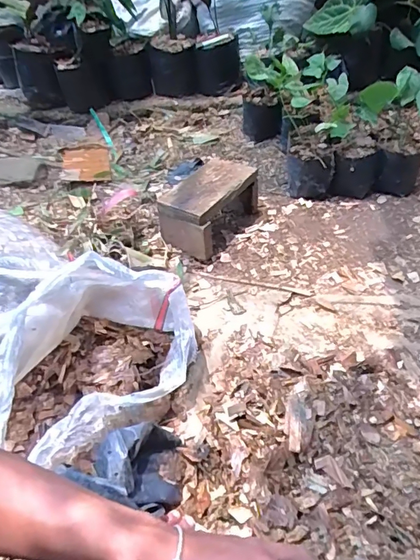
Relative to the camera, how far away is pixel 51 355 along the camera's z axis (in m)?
0.766

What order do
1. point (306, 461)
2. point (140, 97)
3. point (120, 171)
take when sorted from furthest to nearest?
point (140, 97)
point (120, 171)
point (306, 461)

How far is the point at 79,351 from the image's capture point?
749mm

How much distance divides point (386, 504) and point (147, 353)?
41.1 cm

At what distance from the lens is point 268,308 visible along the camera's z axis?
84.1cm

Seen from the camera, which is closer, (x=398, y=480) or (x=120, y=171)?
(x=398, y=480)

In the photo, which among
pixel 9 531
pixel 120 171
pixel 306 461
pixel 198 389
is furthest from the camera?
pixel 120 171

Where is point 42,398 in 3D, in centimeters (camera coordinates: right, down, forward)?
(-27.6, 19.5, 73.5)

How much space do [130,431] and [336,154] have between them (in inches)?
31.73

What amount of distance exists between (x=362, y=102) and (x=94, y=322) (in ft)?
2.706

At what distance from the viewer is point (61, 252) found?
0.837 metres

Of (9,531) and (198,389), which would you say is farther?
(198,389)

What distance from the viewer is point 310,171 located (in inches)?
41.51

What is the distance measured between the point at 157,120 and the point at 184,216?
72.2 cm

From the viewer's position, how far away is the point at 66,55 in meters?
1.530

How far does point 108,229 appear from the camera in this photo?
0.968 m

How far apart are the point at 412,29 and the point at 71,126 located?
47.16 inches

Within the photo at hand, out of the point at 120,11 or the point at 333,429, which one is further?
the point at 120,11

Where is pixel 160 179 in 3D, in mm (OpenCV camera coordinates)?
(-148, -300, 1282)

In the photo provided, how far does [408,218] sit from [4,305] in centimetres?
89.4

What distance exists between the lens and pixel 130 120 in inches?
59.39

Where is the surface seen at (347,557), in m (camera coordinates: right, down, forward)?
(0.158, 0.319, 0.513)

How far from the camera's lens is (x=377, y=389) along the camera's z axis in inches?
26.89
